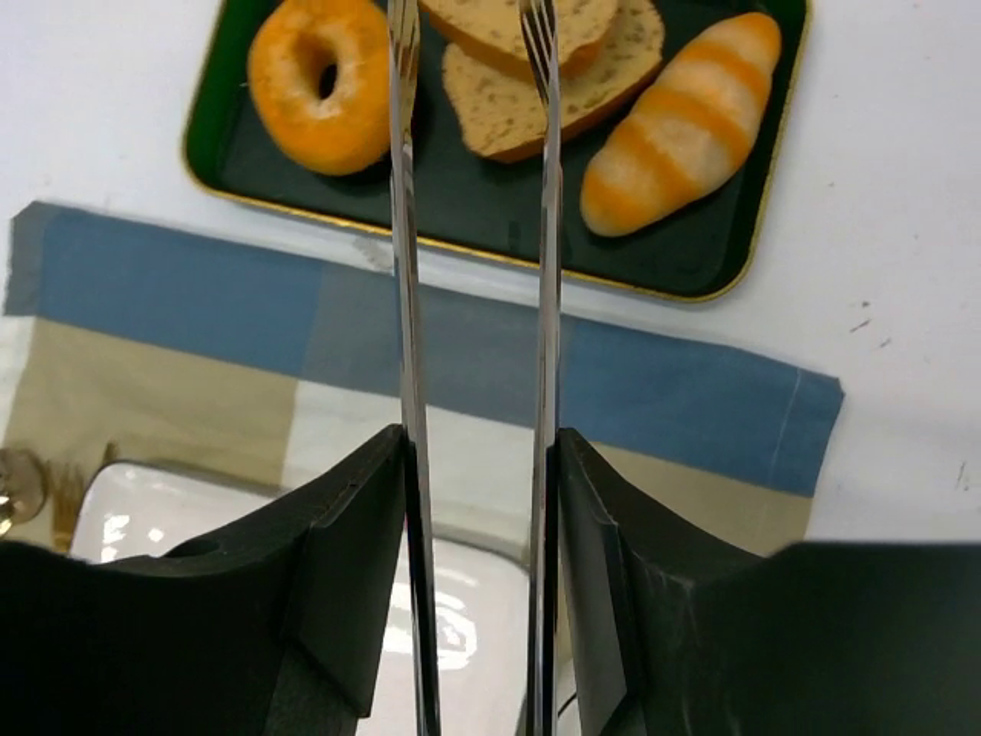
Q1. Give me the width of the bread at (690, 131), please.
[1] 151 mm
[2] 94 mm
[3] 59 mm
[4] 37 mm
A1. 3

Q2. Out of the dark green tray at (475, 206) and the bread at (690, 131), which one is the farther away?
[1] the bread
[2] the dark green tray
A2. 2

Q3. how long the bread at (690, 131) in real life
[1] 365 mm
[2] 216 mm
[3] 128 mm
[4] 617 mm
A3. 3

